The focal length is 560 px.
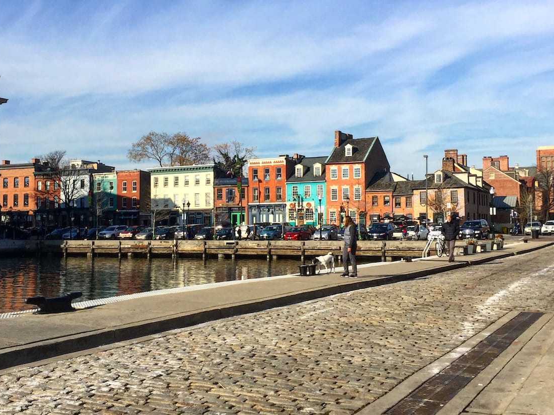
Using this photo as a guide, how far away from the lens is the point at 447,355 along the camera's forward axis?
312 inches

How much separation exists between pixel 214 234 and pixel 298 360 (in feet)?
178

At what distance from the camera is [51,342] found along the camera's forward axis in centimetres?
792

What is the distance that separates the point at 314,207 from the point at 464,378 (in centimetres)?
7183

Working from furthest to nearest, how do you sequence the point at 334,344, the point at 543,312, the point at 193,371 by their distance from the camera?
the point at 543,312
the point at 334,344
the point at 193,371

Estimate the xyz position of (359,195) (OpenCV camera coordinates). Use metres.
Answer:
(11.46, -1.70, 77.54)

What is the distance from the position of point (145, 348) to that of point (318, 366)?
2.77 m

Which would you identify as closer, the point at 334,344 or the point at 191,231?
the point at 334,344

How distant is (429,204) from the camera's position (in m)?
71.2

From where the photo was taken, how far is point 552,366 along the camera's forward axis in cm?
705

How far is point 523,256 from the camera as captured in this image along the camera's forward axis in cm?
3138

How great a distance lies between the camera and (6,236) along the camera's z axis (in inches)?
2528

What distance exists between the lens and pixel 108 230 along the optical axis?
6742 cm

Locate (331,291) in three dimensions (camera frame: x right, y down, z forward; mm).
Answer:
(1472, 2287, 15092)

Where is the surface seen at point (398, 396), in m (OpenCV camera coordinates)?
(1.30, 2.02, 5.97)

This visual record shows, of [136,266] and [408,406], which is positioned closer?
[408,406]

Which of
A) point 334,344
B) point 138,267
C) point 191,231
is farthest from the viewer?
point 191,231

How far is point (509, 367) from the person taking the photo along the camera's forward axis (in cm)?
719

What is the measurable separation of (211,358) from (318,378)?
1.71m

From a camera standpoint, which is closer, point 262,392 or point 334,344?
point 262,392

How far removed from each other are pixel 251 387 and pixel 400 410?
1670 millimetres

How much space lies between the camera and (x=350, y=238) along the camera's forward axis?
17799 mm

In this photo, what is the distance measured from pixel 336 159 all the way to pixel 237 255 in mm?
32909
